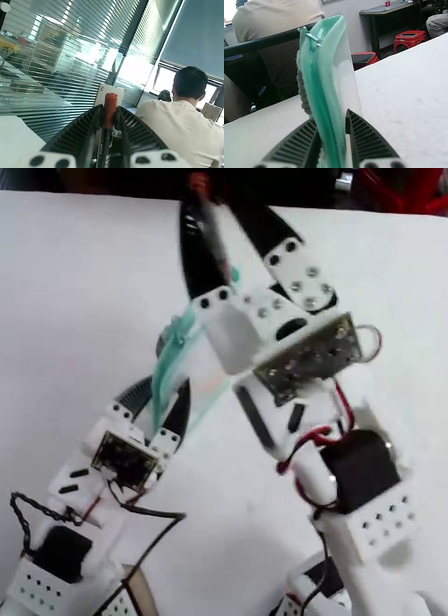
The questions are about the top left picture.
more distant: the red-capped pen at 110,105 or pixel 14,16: pixel 14,16
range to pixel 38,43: 73.7 centimeters
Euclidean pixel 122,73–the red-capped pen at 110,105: 126.8 centimeters
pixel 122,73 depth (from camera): 138.8 centimeters
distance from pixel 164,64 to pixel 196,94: 121.3 centimeters
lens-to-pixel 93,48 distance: 102.0 centimeters
